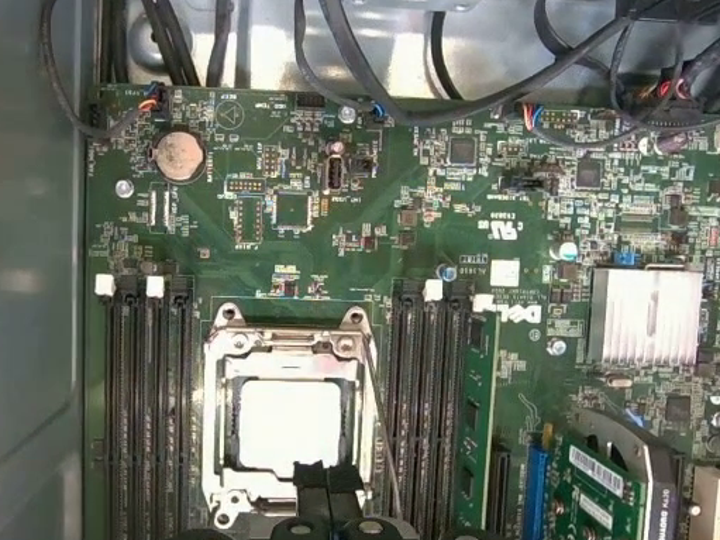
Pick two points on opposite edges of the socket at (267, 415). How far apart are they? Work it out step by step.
Physical size ≈ 8.0 cm
Endpoints: (202, 415), (378, 415)
Size in the image = 378 - 202 = 176 px
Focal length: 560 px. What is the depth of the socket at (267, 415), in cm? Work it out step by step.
Distance from the camera = focal length * physical size / size in the image = 560 * 8.0 / 176 = 25.5 cm
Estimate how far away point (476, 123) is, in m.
0.248
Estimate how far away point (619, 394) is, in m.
0.260
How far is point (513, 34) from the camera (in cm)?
25.8
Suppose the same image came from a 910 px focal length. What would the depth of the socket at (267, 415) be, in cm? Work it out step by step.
Distance from the camera = focal length * physical size / size in the image = 910 * 8.0 / 176 = 41.4 cm
